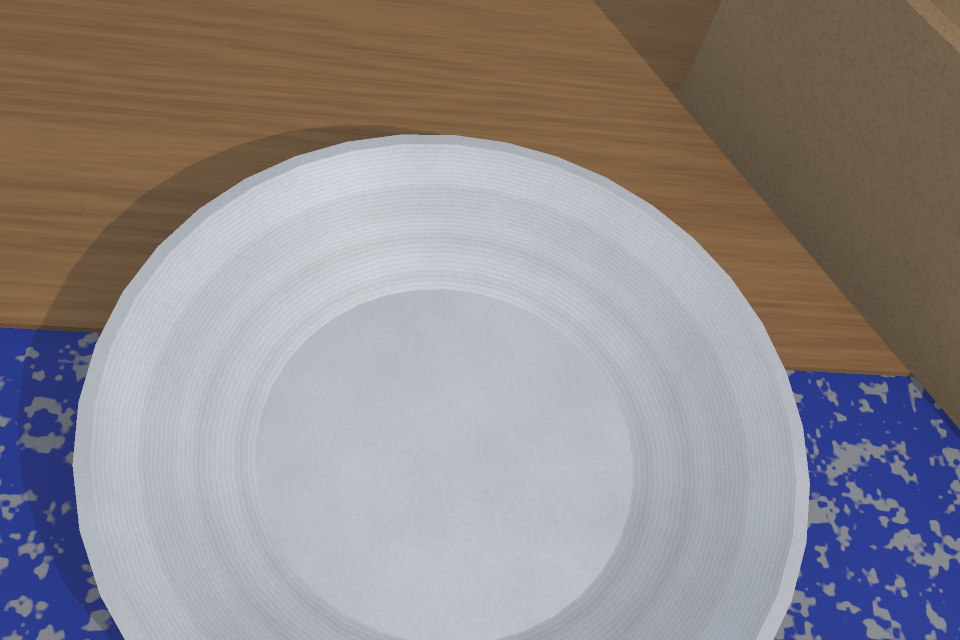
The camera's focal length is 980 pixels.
As far as I can tell, the surface at <780, 1> is 10 inches from the camera.
The depth at the plate located at <438, 414> is 9 inches.
The distance separating the surface at <529, 630> and the plate located at <438, 414> is roughly 2 inches.
From where the picture was taken, the surface at <354, 451> is about 9 inches away.
The segment joining the surface at <185, 628> and the surface at <770, 407> has a length of 5 inches.
From the camera's viewpoint, the closer of the surface at <82, 248> and the surface at <529, 630> is the surface at <529, 630>.
The depth of the surface at <405, 107> minus the depth of the surface at <770, 407> comes out to 2 inches.
